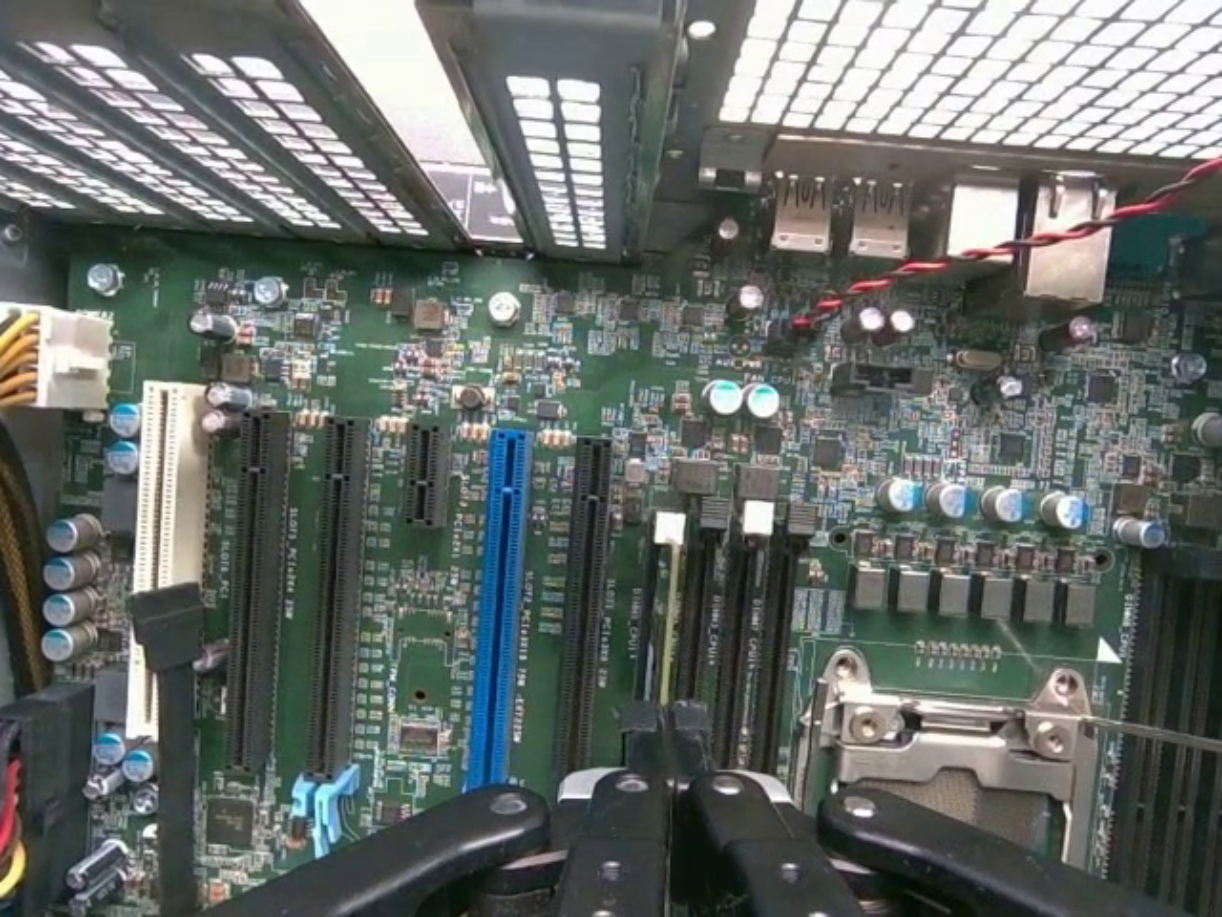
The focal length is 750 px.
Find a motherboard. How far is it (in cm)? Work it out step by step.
Position in the image: (482, 505)
Edges: (62, 572), (1141, 575)
Apparent size = √((1141 − 62)² + (575 − 572)²) = 1079 px
Physical size ≈ 27.1 cm
Distance from the camera = focal length × physical size ÷ apparent size = 750 × 27.1 ÷ 1079 = 18.8 cm
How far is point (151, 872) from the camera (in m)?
0.20
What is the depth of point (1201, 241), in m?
0.18
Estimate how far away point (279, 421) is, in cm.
18.5
